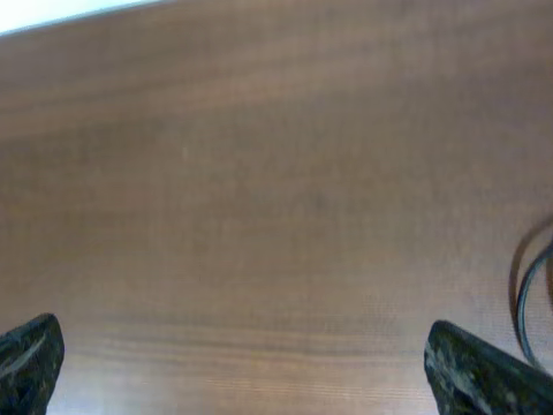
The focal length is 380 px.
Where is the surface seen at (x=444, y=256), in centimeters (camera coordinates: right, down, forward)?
(15.3, 4.5, 35.6)

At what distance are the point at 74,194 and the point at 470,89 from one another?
17.37 inches

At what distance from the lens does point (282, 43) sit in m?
0.407

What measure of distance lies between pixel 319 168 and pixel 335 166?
0.016 metres

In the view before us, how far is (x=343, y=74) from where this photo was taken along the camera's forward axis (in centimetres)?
39.2

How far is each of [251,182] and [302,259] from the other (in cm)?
9.6

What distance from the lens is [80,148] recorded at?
43.4cm

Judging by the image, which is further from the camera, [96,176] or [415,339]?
[96,176]

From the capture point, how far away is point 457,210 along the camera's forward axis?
14.12 inches

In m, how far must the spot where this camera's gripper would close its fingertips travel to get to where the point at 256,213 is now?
0.296

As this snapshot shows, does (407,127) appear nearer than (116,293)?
Yes

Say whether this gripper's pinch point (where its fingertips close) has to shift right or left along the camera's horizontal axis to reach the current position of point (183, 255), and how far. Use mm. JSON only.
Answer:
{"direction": "left", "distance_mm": 93}

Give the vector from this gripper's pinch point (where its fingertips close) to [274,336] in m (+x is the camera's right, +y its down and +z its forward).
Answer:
(0.005, 0.093, 0.276)

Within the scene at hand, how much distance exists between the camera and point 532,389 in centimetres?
6.6

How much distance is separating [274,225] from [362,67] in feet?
0.607

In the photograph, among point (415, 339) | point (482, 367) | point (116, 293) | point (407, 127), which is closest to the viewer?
point (482, 367)

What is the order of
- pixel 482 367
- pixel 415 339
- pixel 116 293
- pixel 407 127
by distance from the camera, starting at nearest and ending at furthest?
pixel 482 367, pixel 415 339, pixel 407 127, pixel 116 293

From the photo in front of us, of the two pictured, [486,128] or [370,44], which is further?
[370,44]

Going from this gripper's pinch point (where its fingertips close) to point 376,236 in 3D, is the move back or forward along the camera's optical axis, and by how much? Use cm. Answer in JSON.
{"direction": "forward", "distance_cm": 27.3}

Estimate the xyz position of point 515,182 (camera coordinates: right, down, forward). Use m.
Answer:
(0.216, -0.022, 0.354)

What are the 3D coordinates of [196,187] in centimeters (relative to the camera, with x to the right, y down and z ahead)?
(-8.8, -2.2, 40.3)

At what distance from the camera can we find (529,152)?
0.355 meters

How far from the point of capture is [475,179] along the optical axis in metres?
0.360

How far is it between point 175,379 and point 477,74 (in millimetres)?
427

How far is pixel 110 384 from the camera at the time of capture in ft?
1.286

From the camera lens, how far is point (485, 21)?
0.375 m

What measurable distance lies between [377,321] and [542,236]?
161mm
